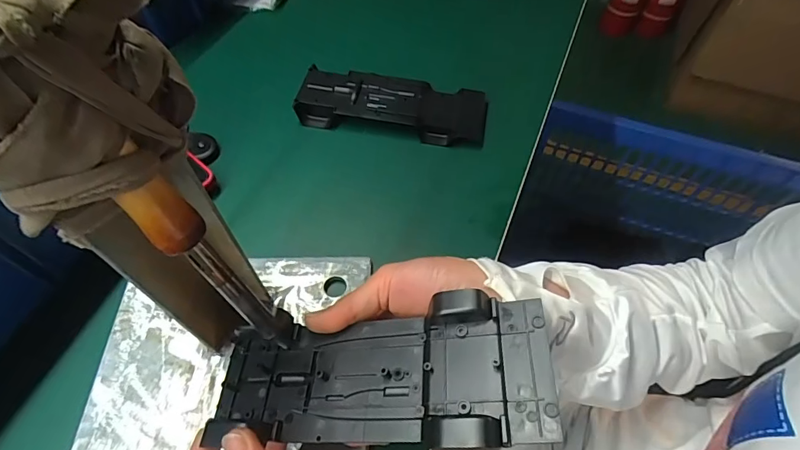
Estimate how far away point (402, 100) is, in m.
0.445
